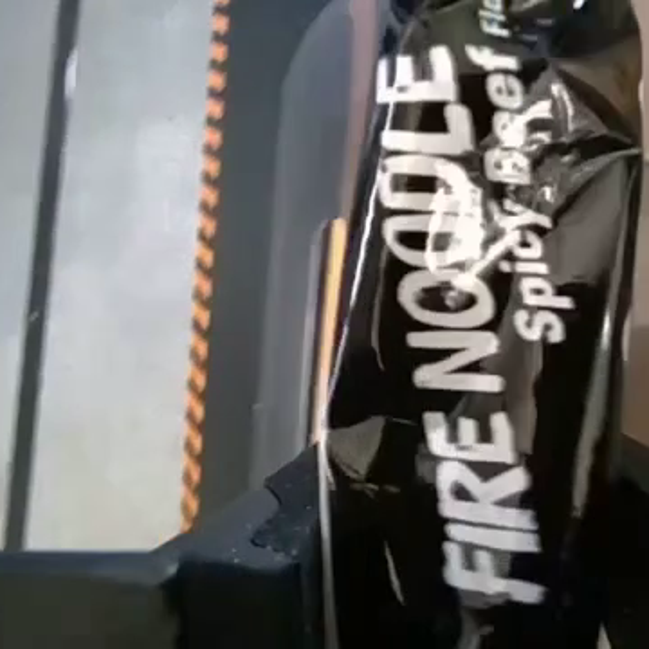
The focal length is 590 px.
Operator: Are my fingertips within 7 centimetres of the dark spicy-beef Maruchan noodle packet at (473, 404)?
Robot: Yes.
